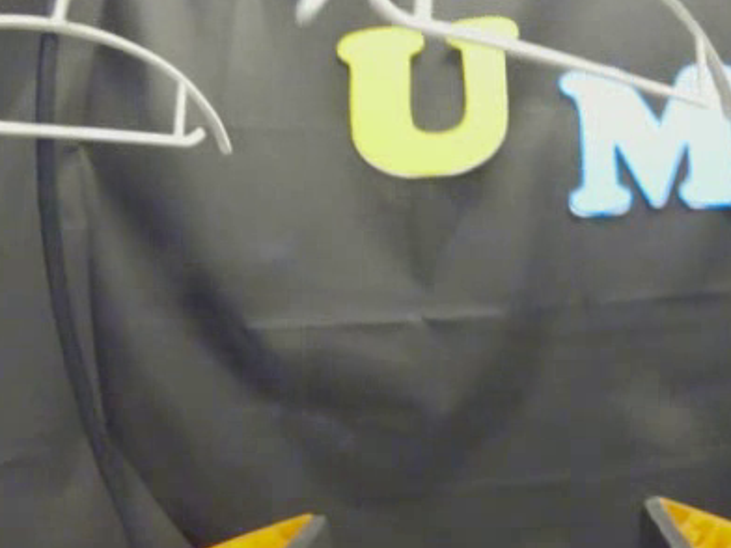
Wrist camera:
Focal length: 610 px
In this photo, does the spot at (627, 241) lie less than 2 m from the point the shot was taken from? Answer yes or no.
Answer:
Yes.
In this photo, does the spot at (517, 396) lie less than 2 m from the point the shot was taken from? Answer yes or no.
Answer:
Yes.
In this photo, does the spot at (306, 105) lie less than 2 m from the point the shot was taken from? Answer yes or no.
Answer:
Yes.
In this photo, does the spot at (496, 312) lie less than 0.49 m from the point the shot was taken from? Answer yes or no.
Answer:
No.
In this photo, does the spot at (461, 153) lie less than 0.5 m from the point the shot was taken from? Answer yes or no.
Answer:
No.
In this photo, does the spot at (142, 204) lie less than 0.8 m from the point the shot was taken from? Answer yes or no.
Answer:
No.
